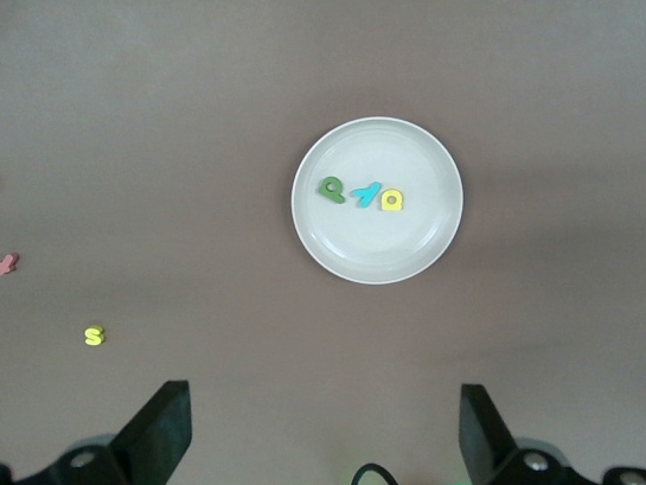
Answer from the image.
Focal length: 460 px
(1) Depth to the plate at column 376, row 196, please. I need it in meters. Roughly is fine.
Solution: ~0.55 meters
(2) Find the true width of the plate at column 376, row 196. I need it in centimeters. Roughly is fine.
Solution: ~20 centimeters
